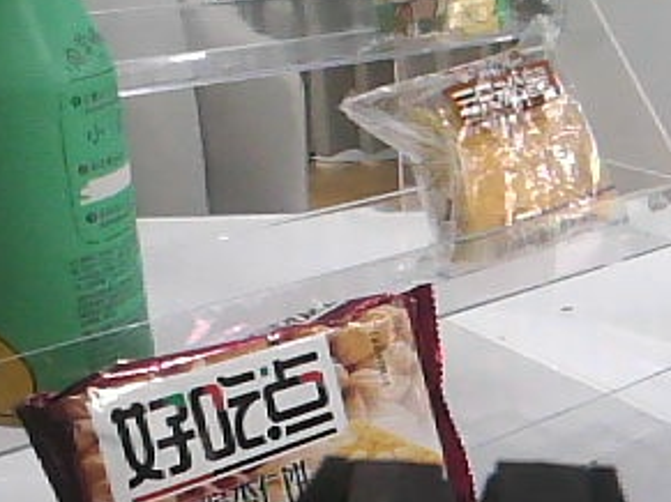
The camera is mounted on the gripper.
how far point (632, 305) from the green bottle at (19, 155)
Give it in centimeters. Approx. 46.0 cm.
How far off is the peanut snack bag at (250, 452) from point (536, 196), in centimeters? Approx. 18.6 cm.
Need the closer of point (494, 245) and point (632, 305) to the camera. Point (494, 245).
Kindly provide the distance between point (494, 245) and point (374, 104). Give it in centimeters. Approx. 7.8 cm.
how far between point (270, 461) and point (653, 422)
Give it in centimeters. Approx. 26.6 cm.
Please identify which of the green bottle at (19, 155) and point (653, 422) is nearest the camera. The green bottle at (19, 155).
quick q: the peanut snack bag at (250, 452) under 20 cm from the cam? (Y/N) N.
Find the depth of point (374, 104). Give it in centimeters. Approx. 48.1 cm.
